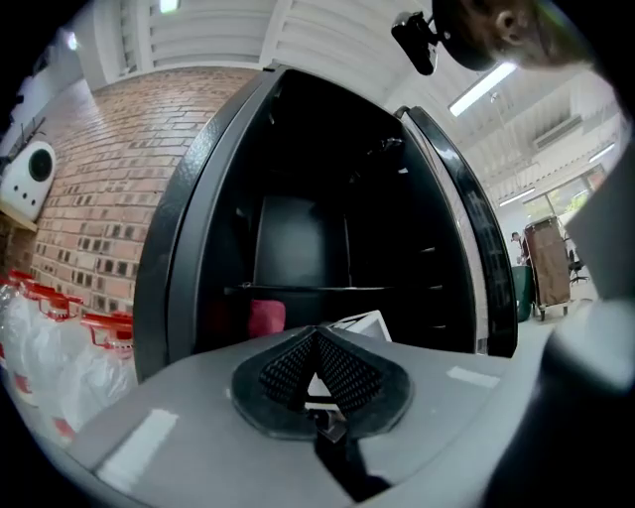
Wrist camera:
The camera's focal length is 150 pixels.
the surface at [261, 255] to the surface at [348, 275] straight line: 0.26 m
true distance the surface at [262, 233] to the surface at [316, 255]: 0.16 m
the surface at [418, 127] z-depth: 0.27 m
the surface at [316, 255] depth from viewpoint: 0.44 m
